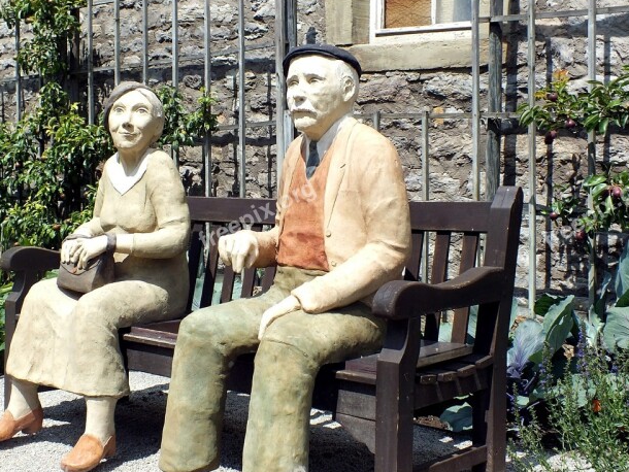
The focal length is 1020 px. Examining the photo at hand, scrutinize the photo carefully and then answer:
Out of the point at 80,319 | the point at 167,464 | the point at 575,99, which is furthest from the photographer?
the point at 575,99

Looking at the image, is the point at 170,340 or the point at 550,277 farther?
the point at 550,277

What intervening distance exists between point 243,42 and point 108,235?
2382 millimetres

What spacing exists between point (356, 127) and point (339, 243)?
1.34 feet

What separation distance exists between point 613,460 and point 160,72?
481 cm

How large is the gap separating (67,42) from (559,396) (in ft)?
16.1

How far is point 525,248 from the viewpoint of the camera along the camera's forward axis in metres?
5.31

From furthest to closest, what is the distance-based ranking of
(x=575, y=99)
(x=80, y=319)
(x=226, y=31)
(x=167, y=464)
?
(x=226, y=31) > (x=575, y=99) > (x=80, y=319) > (x=167, y=464)

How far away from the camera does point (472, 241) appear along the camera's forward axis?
389 centimetres

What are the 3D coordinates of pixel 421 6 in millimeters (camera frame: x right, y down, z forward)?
(607, -1307, 5850)

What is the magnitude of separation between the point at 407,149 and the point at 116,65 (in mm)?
2271

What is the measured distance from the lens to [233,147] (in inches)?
254

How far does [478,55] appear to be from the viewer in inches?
207

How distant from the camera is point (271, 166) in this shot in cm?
620

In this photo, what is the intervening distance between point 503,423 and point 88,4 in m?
4.56

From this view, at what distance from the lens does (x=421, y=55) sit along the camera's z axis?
18.4 ft

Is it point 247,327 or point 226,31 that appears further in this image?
point 226,31

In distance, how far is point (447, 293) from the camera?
3.34 meters

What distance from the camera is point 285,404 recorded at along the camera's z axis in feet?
10.4

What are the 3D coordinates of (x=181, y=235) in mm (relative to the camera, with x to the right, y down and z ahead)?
(-528, -2, 4050)

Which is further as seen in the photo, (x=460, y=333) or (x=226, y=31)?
(x=226, y=31)

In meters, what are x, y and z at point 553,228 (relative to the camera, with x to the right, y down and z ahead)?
(1.21, -0.04, 5.20)

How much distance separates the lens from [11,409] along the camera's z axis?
422 cm
